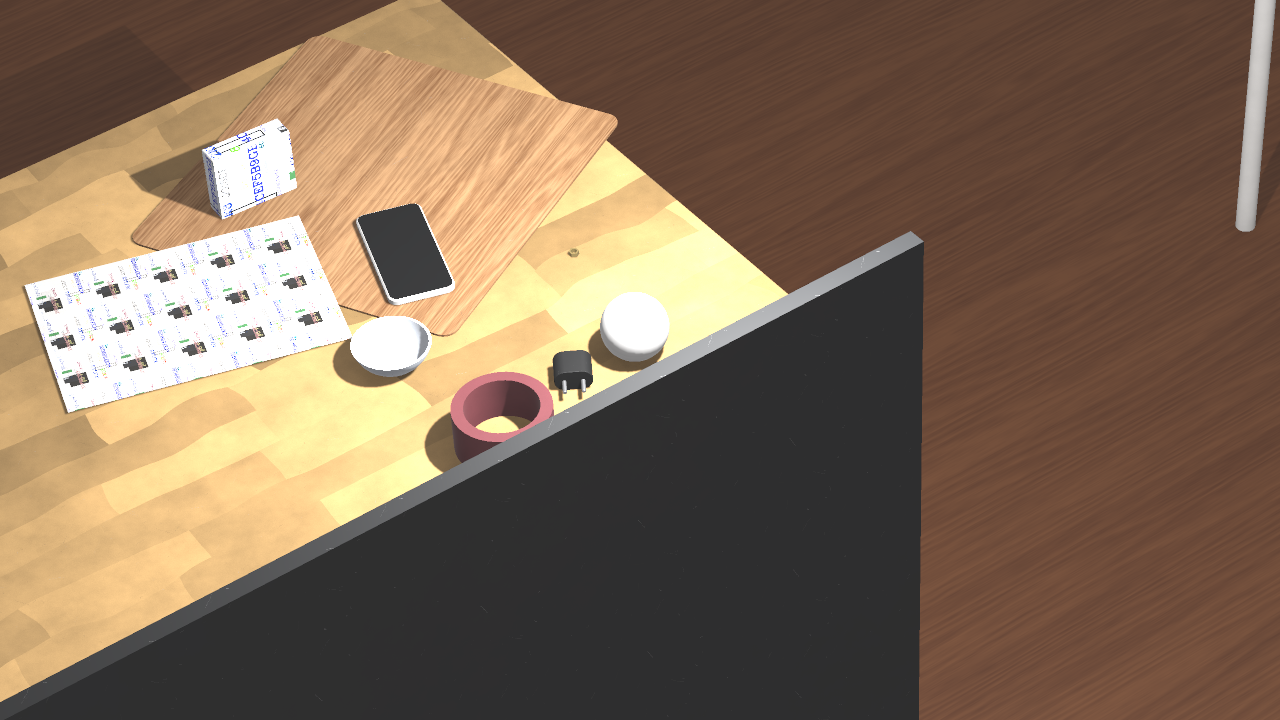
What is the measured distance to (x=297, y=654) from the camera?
3180 millimetres

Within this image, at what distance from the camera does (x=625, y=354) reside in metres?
3.560

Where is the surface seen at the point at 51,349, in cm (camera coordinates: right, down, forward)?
(-60.1, -1.1, 364.2)

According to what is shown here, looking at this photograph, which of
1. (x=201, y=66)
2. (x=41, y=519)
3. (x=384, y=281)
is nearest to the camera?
(x=41, y=519)

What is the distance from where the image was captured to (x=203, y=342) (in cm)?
363.9

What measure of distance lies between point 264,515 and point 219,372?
0.703ft

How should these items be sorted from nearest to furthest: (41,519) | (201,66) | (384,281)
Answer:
(41,519)
(384,281)
(201,66)

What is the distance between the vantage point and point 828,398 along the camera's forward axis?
11.309 ft

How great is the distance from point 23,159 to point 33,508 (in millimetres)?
1946

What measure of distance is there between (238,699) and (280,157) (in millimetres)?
803

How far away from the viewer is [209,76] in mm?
5470

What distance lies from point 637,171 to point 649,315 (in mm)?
311

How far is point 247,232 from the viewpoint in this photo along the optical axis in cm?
376.6

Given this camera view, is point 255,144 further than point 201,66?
No

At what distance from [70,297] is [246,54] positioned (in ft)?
6.073

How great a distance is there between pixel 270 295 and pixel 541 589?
0.534 m

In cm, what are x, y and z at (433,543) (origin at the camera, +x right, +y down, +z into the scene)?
(-18.6, 16.5, 321.0)

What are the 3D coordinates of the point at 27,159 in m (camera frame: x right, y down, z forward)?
(-0.917, -0.300, 5.338)

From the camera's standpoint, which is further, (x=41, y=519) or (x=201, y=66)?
(x=201, y=66)

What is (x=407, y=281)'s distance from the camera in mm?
3683

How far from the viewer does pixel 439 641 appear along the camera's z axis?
10.796ft

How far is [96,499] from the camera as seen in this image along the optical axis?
3.479m
